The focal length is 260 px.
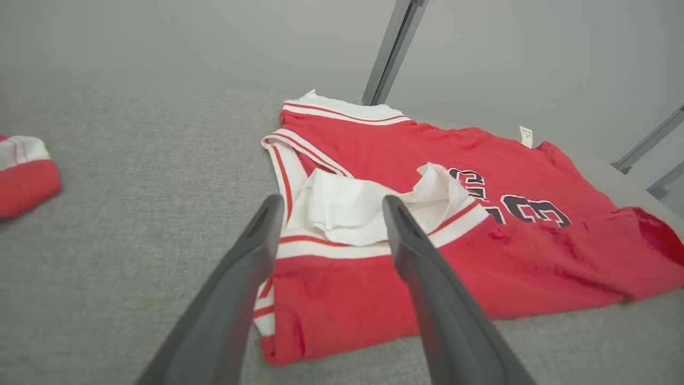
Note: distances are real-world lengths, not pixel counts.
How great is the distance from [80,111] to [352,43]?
1.582 ft

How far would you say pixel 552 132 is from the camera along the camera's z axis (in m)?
0.819

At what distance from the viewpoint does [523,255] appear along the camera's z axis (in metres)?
0.192

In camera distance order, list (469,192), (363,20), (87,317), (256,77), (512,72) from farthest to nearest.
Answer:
(512,72) > (256,77) > (363,20) > (469,192) > (87,317)

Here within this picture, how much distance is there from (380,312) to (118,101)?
28.1 centimetres

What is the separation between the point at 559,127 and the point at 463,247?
2.925 ft

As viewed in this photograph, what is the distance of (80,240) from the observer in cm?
13.2

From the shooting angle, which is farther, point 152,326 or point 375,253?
point 375,253

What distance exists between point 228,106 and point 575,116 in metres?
0.988

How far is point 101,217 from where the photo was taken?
0.472 feet

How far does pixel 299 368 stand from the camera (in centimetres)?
11.9

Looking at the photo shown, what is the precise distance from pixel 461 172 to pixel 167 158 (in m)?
0.265

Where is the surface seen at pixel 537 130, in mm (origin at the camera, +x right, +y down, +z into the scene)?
(610, -174, 804)

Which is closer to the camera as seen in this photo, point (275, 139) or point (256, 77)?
point (275, 139)

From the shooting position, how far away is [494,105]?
0.717 metres

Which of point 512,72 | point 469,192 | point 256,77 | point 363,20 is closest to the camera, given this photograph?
point 469,192

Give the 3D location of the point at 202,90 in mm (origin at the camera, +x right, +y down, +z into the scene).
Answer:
(-153, -104, 283)

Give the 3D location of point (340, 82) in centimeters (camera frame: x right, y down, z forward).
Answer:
(-0.4, -24.0, 60.6)

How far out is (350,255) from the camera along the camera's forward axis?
156 mm

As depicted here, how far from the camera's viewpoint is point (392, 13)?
52.3 cm

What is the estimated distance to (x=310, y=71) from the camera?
577mm

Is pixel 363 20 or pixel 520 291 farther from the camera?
pixel 363 20

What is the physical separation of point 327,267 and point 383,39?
1.813 feet
